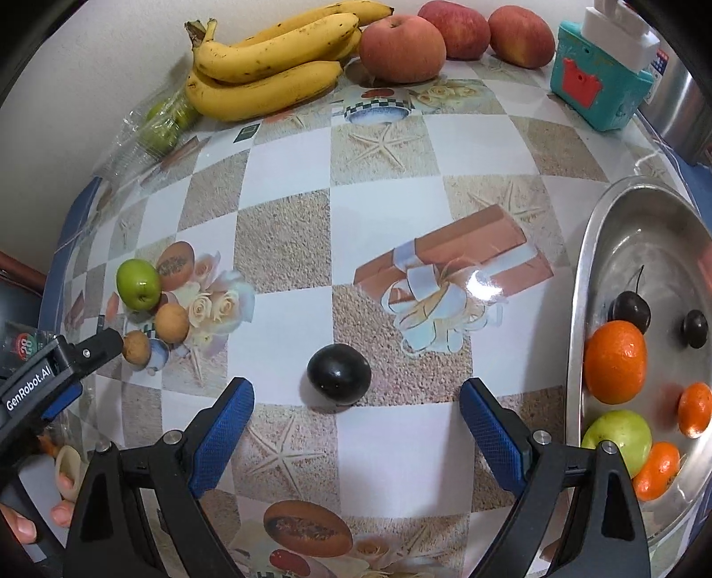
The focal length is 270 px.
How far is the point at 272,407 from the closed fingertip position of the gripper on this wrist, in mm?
49

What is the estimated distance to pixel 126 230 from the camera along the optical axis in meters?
0.207

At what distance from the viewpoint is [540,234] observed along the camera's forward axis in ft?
0.397

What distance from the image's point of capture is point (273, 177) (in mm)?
166

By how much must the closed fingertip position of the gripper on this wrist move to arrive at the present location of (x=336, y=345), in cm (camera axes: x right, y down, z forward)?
(-0.9, -1.9, -1.2)

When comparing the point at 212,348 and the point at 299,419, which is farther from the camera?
the point at 212,348

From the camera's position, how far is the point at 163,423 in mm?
147

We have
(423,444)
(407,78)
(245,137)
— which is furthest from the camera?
(245,137)

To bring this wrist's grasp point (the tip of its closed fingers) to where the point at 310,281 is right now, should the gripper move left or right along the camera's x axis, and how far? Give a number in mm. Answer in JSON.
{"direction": "left", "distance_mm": 24}

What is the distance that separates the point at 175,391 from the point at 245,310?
81 millimetres

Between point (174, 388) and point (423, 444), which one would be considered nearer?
point (423, 444)

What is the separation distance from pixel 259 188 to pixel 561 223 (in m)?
0.194

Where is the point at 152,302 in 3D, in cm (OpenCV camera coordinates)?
(-14.6, -0.2, 15.8)

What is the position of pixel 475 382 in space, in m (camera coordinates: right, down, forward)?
(0.051, 0.032, 0.105)

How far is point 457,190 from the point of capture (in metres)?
0.137

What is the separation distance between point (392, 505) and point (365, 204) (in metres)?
0.161

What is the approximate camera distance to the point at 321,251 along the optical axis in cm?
14.6

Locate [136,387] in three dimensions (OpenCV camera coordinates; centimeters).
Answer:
(-17.5, 6.5, 16.1)

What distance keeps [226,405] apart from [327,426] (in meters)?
0.055

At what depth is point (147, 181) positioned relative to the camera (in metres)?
0.223

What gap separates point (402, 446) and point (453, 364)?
1.80 inches

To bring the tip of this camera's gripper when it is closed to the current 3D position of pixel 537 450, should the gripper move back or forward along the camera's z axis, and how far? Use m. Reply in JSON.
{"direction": "back", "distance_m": 0.070}

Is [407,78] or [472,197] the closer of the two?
[472,197]

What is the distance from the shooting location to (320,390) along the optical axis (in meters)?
0.110

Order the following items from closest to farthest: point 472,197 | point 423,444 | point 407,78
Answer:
point 423,444 < point 472,197 < point 407,78

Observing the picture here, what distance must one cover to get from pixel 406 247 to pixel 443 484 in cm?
12.1

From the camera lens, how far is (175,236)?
0.181 metres
